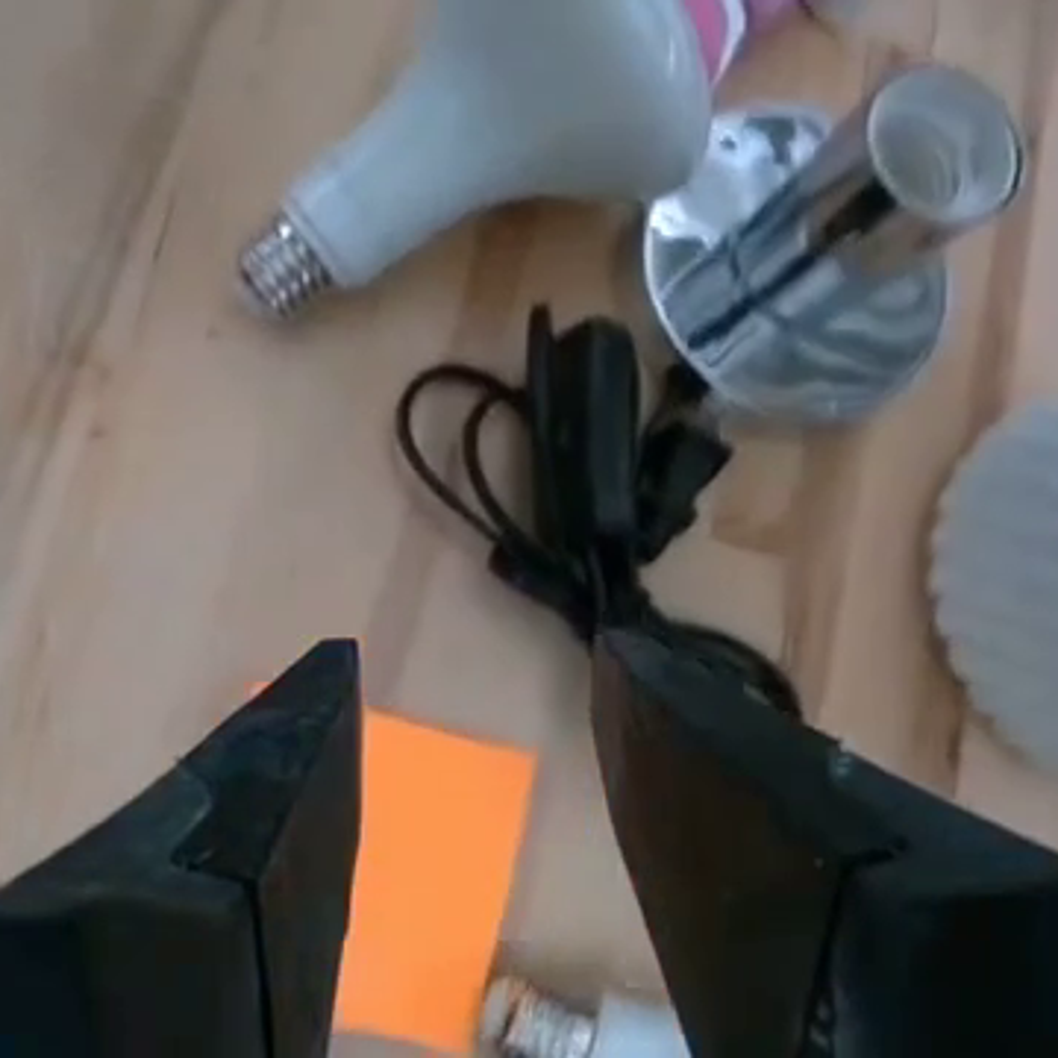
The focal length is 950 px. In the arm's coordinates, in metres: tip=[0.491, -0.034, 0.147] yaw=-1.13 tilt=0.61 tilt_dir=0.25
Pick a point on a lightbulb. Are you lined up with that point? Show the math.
Lightbulb: at (545, 104)
Going straight down, the gripper lands at: (353, 731)
Error right in the picture: about 0.036 m
Error up in the picture: about 0.141 m
Picture right, in the arm's axes = (cos(yaw), sin(yaw)) = (cos(-1.13), sin(-1.13)) = (0.427, -0.904)
Picture up, in the arm's axes = (-sin(yaw), cos(yaw)) = (0.904, 0.427)
Move = error right * picture right + error up * picture up = 0.036 * (0.427, -0.904) + 0.141 * (0.904, 0.427) = (0.143, 0.028) m
Goal = tip + move = (0.491, -0.034) + (0.143, 0.028) = (0.634, -0.006) m
Length of the move = sqrt(0.143^2 + 0.028^2) = 0.146 m
Lined up (within 0.02 m)? 0.146 >= 0.02, so no
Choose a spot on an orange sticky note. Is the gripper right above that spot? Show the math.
Orange sticky note: at (445, 780)
Going straight down, the gripper lands at: (353, 731)
Error right in the picture: about 0.024 m
Error up in the picture: about -0.012 m
Picture right, in the arm's axes = (cos(yaw), sin(yaw)) = (cos(-1.13), sin(-1.13)) = (0.427, -0.904)
Picture up, in the arm's axes = (-sin(yaw), cos(yaw)) = (0.904, 0.427)
Move = error right * picture right + error up * picture up = 0.024 * (0.427, -0.904) + (-0.012) * (0.904, 0.427) = (-0.001, -0.027) m
Goal = tip + move = (0.491, -0.034) + (-0.001, -0.027) = (0.490, -0.061) m
Length of the move = sqrt((-0.001)^2 + (-0.027)^2) = 0.027 m
Lined up (within 0.02 m)? 0.027 >= 0.02, so no
